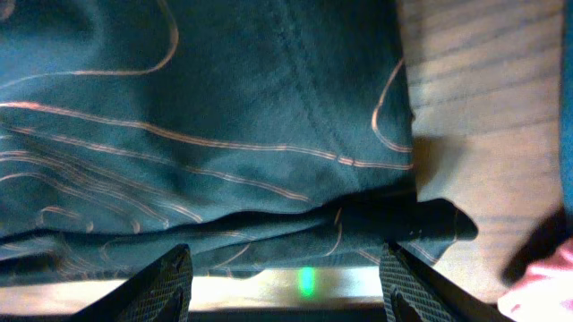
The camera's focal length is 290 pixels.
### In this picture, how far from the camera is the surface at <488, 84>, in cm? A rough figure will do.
8

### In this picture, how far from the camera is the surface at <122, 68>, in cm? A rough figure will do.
7

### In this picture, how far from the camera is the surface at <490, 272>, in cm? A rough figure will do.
18

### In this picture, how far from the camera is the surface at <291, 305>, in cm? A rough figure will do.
26

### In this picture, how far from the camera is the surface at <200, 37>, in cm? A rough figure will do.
7

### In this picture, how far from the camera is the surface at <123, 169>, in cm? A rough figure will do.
10

